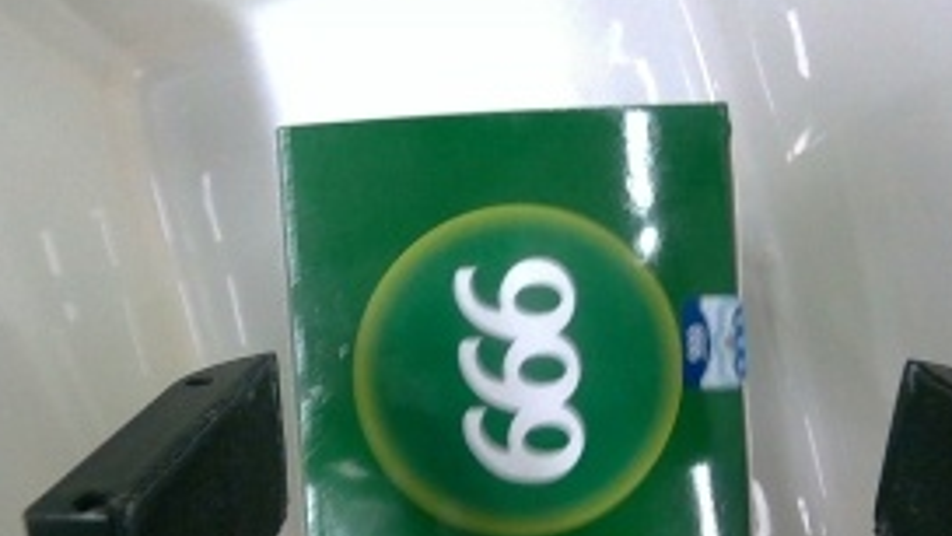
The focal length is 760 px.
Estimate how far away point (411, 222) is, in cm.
12.5
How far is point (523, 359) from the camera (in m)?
0.13
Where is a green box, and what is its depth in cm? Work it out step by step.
Pixel: (519, 317)
Edge pixels: (297, 385), (744, 352)
Apparent span = sqrt((744 - 297)^2 + (385 - 352)^2) = 448 px
Real span: about 7.5 cm
Depth = focal length * real span / apparent span = 760 * 7.5 / 448 = 12.7 cm
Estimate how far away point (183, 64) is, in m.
0.20
